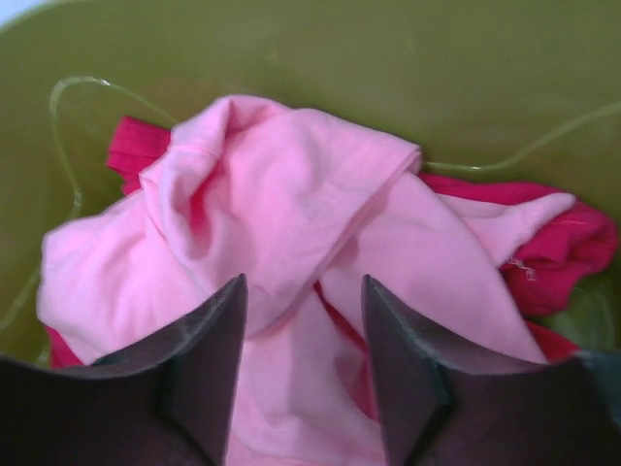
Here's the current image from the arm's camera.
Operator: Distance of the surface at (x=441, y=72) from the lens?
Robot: about 16.5 cm
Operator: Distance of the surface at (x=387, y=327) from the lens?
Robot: about 11.4 cm
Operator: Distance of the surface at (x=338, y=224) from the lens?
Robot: about 16.9 cm
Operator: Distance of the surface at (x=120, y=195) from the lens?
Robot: about 30.6 cm
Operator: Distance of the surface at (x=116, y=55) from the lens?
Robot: about 23.8 cm
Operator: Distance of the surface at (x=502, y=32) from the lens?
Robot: about 13.8 cm
